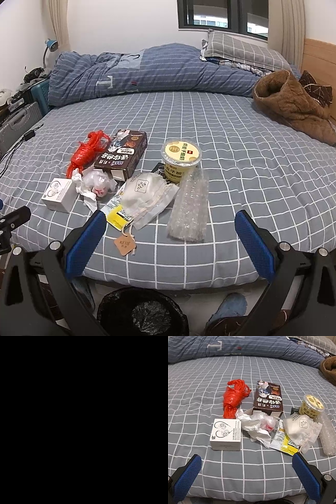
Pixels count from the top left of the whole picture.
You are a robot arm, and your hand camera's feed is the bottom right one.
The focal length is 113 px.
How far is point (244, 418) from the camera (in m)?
0.278
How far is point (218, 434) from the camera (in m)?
0.251
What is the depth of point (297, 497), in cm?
59.1
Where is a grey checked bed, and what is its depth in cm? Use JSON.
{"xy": [174, 407], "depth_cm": 36.4}
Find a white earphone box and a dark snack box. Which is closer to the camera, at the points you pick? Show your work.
White earphone box: at (226, 434), depth ≈ 25.1 cm
Dark snack box: at (268, 398), depth ≈ 34.3 cm
Comparison: 25.1 < 34.3
Closer to the camera: white earphone box
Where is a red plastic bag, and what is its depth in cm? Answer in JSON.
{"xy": [234, 397], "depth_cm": 33.7}
